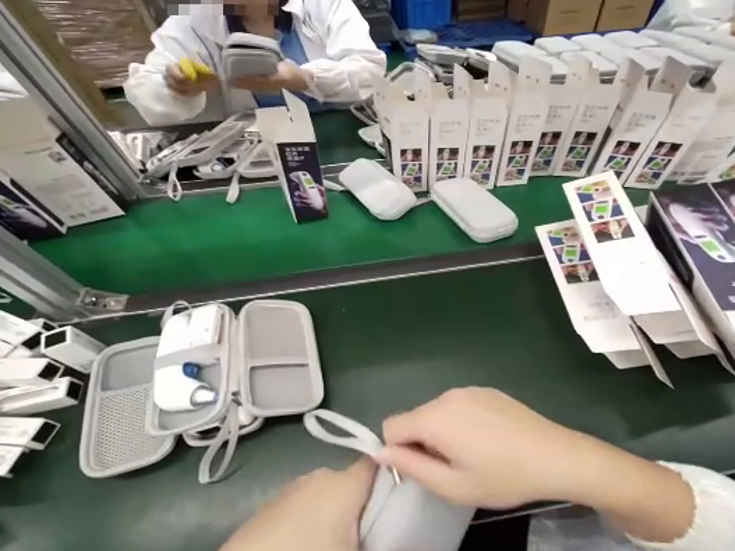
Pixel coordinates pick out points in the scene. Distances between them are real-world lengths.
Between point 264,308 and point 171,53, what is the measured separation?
2.366 ft

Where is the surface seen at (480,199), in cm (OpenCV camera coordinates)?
(18.0, -15.9, 65.7)

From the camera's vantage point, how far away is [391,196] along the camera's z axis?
26.14 inches

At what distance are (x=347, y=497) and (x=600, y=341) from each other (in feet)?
0.944

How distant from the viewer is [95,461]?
463 millimetres

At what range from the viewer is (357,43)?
0.831m

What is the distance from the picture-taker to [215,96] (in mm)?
985

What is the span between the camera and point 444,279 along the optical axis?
584 mm

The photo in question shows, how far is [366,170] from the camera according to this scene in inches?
28.00

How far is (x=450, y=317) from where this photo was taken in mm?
570

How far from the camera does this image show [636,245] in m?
0.395

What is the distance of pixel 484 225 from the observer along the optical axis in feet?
2.049

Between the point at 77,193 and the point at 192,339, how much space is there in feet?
1.539

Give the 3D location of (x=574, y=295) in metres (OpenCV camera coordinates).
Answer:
(0.230, 0.029, 0.463)

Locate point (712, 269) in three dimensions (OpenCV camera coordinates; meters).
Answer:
(0.318, -0.007, 0.370)

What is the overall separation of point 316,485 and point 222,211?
636 mm
